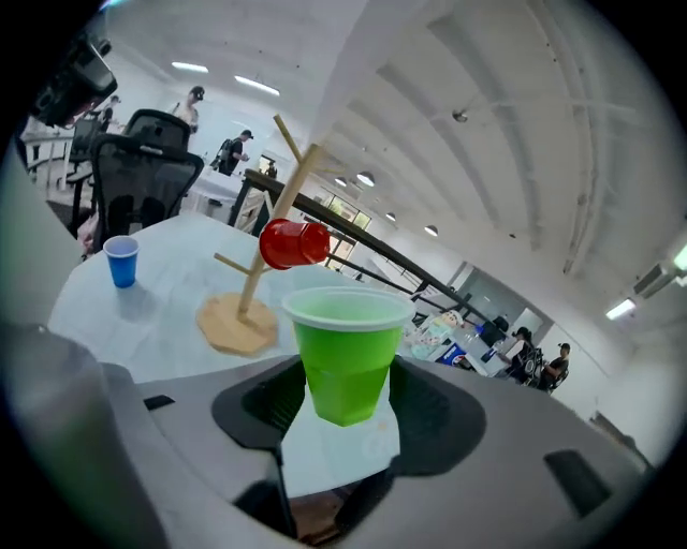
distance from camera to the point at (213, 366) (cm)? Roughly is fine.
19cm.
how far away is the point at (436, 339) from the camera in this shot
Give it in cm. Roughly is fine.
51cm.
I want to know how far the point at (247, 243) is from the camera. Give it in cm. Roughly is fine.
59cm.
